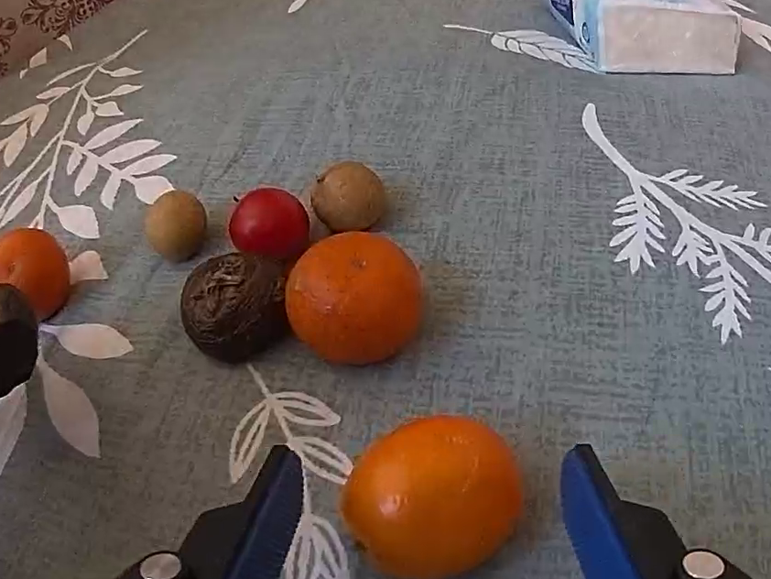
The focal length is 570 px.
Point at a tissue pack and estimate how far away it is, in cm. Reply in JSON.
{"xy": [618, 16], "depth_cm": 25.1}
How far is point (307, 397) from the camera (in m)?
0.164
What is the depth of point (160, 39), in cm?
36.6
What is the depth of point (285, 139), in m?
0.255
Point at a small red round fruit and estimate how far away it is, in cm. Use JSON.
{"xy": [267, 222], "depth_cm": 18.7}
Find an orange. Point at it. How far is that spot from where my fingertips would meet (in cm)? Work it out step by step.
Where the fingertips would meet: at (431, 472), depth ≈ 12.9 cm
Orange: at (430, 499), depth ≈ 11.2 cm
Forward = object depth - fingertip depth = 11.2 - 12.9 = -1.7 cm
Right of the fingertips ≈ 0.0 cm
Down from the fingertips ≈ 0.1 cm
Distance = √(forward² + right² + down²) = √((-1.7)² + 0.0² + 0.1²) = 1.7 cm
